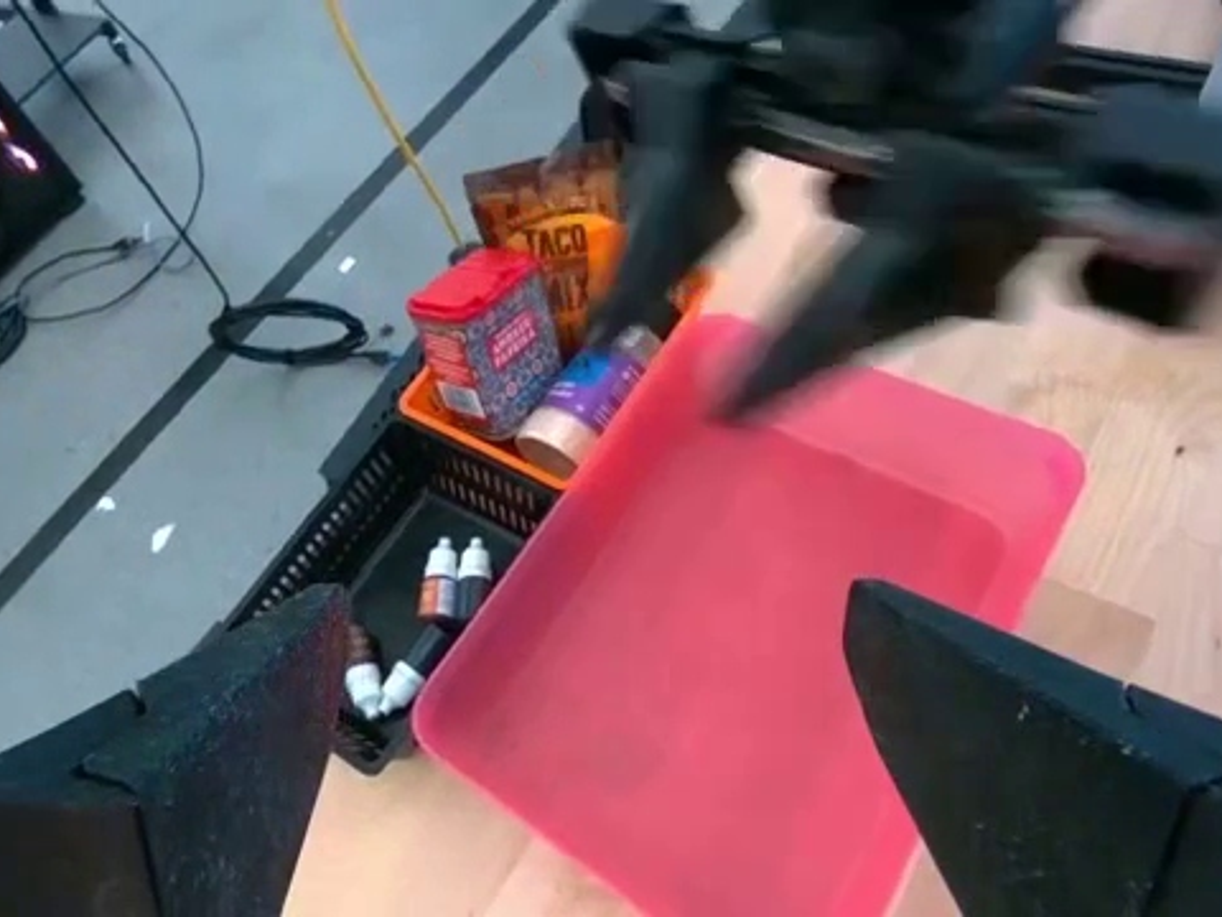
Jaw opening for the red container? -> 0.074 m
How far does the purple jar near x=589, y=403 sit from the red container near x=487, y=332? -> 0.063 m
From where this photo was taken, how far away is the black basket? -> 0.453 m
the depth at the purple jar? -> 0.424 m
